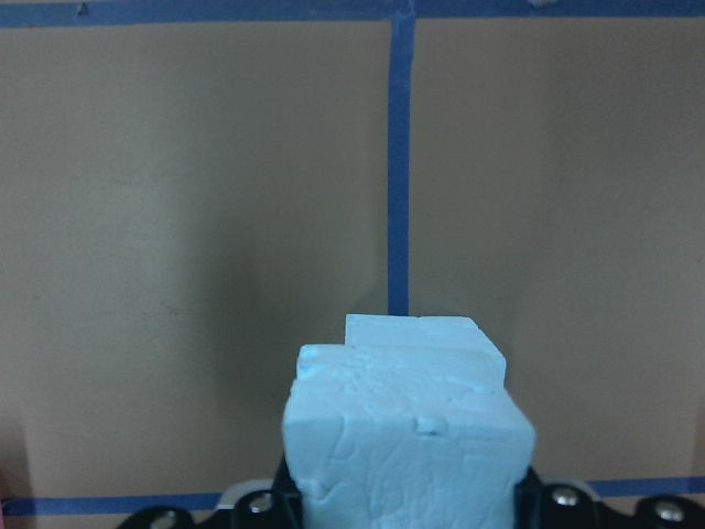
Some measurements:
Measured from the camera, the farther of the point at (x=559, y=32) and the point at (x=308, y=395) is the point at (x=559, y=32).
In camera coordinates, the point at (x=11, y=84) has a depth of 226mm.
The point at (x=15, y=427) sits 257mm from the camera.
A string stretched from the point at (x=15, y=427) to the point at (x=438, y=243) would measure 231mm.
